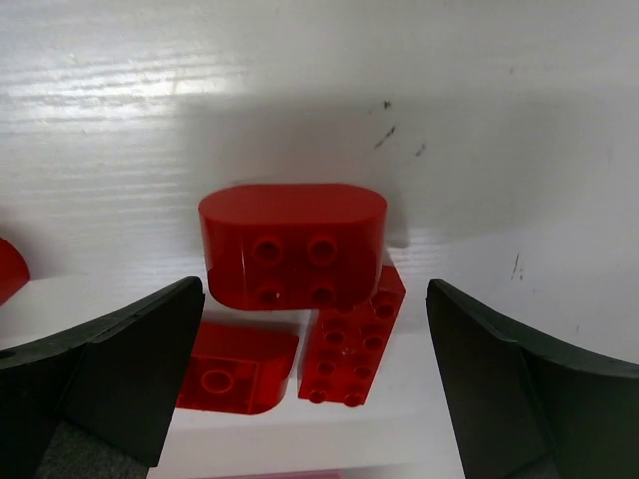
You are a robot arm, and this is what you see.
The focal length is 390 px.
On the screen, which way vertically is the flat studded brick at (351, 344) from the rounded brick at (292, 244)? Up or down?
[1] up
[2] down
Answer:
2
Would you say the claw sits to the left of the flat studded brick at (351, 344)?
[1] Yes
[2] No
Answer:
1
